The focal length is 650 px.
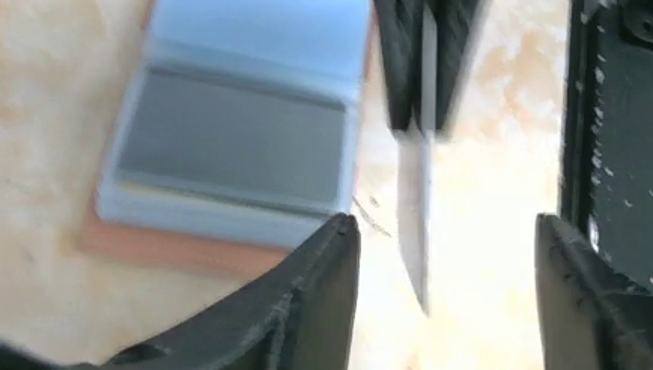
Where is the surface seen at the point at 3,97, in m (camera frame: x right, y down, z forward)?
(-0.128, -0.036, 0.288)

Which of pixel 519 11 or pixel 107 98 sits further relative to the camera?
pixel 519 11

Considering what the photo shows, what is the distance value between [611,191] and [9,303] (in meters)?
0.272

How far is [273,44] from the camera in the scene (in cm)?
30.2

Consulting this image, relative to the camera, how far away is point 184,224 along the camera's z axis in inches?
10.61

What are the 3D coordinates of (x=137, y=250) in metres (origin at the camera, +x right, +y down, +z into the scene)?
(-0.073, 0.025, 0.277)

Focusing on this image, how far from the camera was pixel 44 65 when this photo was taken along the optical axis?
295 millimetres

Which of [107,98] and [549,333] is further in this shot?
[107,98]

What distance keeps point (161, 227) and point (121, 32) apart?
3.73 inches

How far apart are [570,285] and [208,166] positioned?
0.626 ft

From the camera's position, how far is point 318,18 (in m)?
0.311

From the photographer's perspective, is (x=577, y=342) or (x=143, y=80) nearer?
(x=577, y=342)

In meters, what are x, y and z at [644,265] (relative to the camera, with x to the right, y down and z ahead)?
(0.162, 0.042, 0.311)

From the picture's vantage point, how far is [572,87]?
0.344 m

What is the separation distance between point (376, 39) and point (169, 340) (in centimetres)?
26.0

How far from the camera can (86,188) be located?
28.2 cm

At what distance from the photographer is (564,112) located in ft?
1.099

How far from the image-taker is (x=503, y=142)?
322 millimetres

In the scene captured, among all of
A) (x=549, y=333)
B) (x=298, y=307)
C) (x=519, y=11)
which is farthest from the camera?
(x=519, y=11)

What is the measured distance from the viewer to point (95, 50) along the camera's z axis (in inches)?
11.82

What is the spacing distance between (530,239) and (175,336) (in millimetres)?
249

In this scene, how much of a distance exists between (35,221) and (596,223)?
0.250m

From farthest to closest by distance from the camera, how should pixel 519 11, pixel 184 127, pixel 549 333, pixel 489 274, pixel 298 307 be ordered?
pixel 519 11 > pixel 489 274 > pixel 184 127 > pixel 549 333 > pixel 298 307
